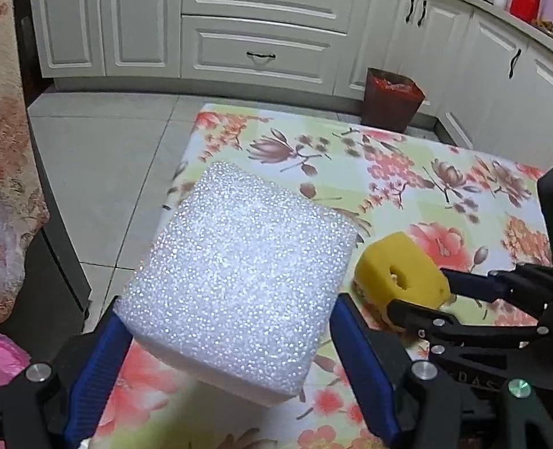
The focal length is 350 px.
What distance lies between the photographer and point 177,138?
1.360 metres

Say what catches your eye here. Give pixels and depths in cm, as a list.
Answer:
- red liner (392, 100): 140.7 cm
- white foam block (240, 284): 10.4 cm

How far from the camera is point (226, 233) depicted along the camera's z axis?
0.113m

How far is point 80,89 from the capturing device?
1.526 meters

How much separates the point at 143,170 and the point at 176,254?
1.205m

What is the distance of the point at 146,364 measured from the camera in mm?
194

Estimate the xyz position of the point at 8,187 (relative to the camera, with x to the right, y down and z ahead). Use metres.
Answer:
(-0.354, -0.048, 0.371)

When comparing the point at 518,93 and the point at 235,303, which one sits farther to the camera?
the point at 518,93

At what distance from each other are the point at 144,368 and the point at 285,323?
5.37 inches

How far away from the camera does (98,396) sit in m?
0.075

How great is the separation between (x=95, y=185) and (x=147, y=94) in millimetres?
692

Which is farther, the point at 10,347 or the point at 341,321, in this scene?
the point at 10,347

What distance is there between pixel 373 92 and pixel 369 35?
27.3cm

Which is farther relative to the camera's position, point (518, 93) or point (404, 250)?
point (518, 93)

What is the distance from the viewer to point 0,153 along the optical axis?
344 millimetres

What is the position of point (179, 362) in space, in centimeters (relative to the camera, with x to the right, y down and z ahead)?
(-2.9, 4.2, 10.0)

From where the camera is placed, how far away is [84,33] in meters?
1.287

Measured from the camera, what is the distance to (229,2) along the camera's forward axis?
1.267 meters
